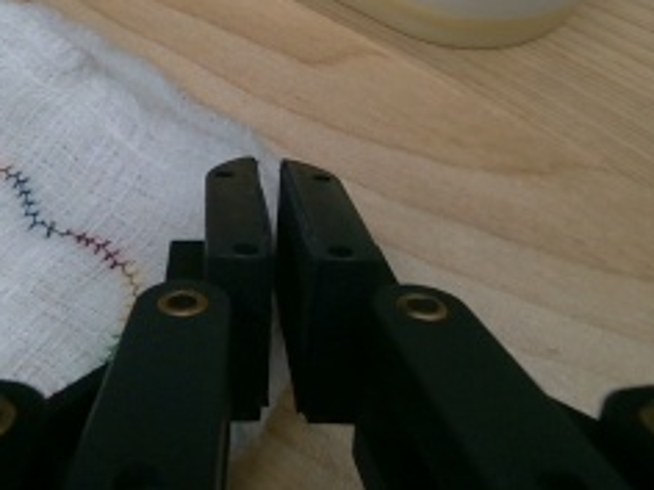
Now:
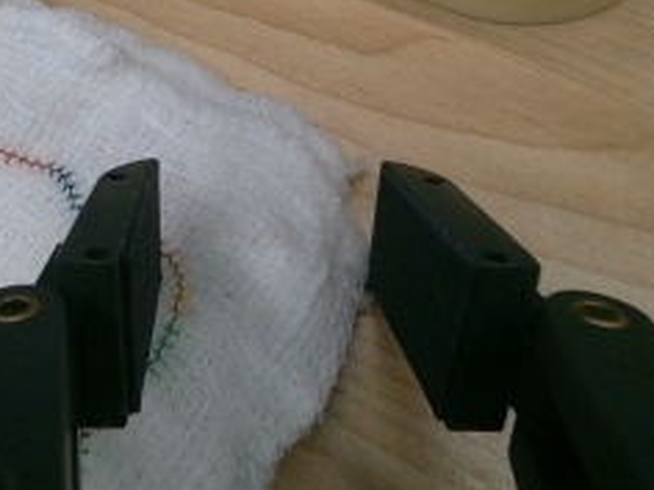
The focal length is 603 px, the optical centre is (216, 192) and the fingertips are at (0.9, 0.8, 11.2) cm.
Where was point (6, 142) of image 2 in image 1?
out of view
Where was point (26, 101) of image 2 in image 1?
out of view
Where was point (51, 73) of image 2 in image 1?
[14, 72]
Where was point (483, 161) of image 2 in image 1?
[407, 178]
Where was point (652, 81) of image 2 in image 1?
[568, 112]
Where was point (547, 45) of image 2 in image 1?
[477, 70]
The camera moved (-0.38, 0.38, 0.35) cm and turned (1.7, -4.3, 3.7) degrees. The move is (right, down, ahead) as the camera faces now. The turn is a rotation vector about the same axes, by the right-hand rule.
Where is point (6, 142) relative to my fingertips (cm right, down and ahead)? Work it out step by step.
In image 1: out of view, so can't triangulate
Depth by eye ≈ 11.7 cm
Right of the camera = (x − centre x) × depth ÷ focal length = (6 − 216) × 11.7 ÷ 603 = -4.1 cm
Down from the camera = (y − centre y) × depth ÷ focal length = (142 − 192) × 11.7 ÷ 603 = -1.0 cm
From the fingertips = (right, down, depth) − fingertips = (-4.1, -1.0, 11.7) − (0.9, 0.8, 11.2) = (-5.0, -1.8, 0.5) cm
Would the fingertips close on that exact spot? maybe
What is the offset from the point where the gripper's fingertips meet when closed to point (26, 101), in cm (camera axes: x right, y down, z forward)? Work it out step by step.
In image 1: out of view, so can't triangulate
Depth by eye ≈ 12.2 cm
Right of the camera = (x − centre x) × depth ÷ focal length = (26 − 216) × 12.2 ÷ 603 = -3.8 cm
Down from the camera = (y − centre y) × depth ÷ focal length = (101 − 192) × 12.2 ÷ 603 = -1.8 cm
From the fingertips = (right, down, depth) − fingertips = (-3.8, -1.8, 12.2) − (0.9, 0.8, 11.2) = (-4.7, -2.6, 1.0) cm
Would the fingertips close on that exact spot? no
